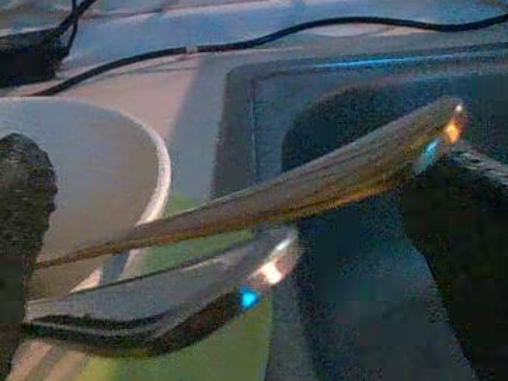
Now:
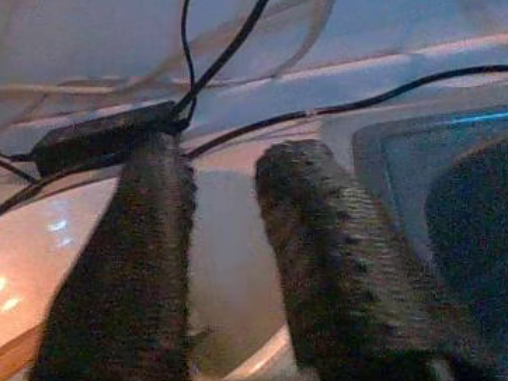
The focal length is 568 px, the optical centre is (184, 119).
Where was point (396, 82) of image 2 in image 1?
[275, 26]
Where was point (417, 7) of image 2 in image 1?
out of view
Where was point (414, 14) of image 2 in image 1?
out of view
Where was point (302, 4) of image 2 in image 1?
out of view
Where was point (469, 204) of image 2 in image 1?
[326, 144]
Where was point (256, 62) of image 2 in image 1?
out of view
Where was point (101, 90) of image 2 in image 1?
out of view
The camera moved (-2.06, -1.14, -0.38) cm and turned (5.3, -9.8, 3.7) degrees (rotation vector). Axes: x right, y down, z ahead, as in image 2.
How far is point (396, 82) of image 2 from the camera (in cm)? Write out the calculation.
Same point in image 1: (275, 26)
Lens distortion: small
Corrected for the turn = (275, 26) rotated by (-5.3, 9.8, -3.7) degrees = (372, 68)
Disparity in x = 372 - 396 = -24 px
Pixels from centre = 372 - 184 = 188 px
Depth = (focal length * move right - pixels from centre * move ahead) / disparity = (568 * (-2.06) - 188 * (-0.38)) / (-24) = (-1170.08 - (-71.44)) / (-24) = -1098.64 / (-24) = 45.8 cm
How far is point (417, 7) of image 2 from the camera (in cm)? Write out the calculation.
Same point in image 1: out of view, so can't triangulate
Estimated depth: about 44.0 cm
